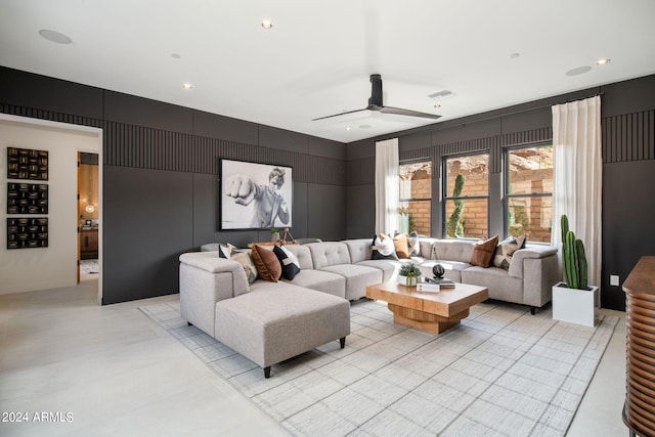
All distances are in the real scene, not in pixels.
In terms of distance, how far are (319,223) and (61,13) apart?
5.10 meters

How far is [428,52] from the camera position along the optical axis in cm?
336

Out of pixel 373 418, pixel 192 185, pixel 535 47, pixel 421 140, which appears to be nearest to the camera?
pixel 373 418

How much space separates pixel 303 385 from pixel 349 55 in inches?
123

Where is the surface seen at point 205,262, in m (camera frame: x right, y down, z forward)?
(-1.14, 0.41, 3.02)

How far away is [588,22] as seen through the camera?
2.78m

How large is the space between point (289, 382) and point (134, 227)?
3474 millimetres

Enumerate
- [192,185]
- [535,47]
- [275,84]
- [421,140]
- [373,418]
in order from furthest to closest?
[421,140] > [192,185] > [275,84] > [535,47] > [373,418]

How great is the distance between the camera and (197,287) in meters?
3.10

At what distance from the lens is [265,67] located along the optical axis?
3.69m

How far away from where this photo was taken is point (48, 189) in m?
5.26

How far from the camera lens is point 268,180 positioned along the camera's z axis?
6031 mm

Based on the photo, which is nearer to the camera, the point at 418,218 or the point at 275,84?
the point at 275,84

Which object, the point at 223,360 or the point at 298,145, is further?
the point at 298,145

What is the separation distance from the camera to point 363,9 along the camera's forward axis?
8.64 ft

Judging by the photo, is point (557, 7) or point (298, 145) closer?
point (557, 7)

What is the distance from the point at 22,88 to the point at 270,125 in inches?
135

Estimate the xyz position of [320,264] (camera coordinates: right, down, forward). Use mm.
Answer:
(-95, 659, 4648)

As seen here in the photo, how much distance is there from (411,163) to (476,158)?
1.27 m

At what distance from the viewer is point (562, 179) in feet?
14.7

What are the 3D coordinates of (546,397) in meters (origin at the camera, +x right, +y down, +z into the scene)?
(1.45, 1.19, 2.15)

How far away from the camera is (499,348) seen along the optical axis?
2.93 meters

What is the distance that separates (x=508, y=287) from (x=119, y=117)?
5608 millimetres
